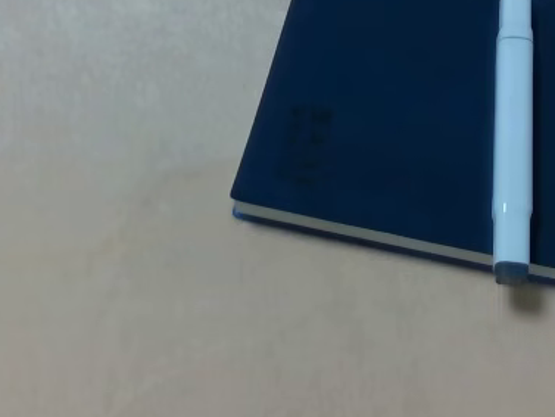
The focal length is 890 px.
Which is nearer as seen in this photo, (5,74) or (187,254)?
(187,254)

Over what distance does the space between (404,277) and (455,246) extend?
2.5 centimetres

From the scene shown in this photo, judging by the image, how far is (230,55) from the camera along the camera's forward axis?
425 mm

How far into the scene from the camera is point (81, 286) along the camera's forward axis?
1.204 feet

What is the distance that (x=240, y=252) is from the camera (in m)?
0.374

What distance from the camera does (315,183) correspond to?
0.373 meters

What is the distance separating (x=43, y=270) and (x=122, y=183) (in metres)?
0.050

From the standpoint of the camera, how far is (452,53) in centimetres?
40.6

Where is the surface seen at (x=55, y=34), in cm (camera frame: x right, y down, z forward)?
(-10.7, -8.4, 43.1)

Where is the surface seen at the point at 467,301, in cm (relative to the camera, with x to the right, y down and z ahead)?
(7.7, 3.8, 36.2)

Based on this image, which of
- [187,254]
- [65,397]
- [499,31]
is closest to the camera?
[65,397]

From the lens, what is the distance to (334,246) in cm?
37.4

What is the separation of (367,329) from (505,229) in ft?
0.222

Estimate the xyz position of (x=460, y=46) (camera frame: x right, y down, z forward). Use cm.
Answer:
(8.4, -7.5, 40.9)

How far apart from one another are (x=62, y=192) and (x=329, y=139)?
117 mm

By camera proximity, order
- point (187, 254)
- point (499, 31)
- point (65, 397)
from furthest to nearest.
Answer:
point (499, 31) → point (187, 254) → point (65, 397)

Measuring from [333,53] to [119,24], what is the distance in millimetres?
108

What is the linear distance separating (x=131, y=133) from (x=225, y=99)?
46 millimetres

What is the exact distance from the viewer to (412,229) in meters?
0.363

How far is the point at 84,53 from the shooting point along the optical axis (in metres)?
0.425

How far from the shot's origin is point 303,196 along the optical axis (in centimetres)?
37.0

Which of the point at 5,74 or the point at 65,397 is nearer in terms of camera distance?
the point at 65,397

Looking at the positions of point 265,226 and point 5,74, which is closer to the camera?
point 265,226
